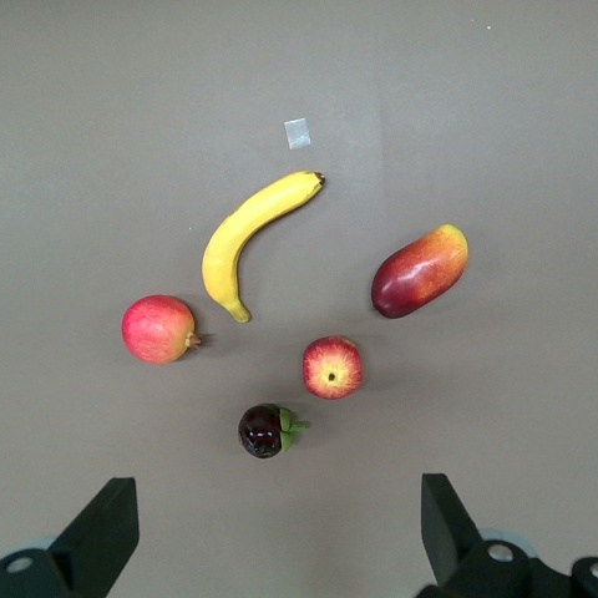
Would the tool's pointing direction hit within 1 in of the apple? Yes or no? no
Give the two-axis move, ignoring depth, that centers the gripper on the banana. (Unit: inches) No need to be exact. 3 left, 4 up
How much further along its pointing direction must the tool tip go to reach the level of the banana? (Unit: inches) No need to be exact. 14
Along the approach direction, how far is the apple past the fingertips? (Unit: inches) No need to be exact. 14
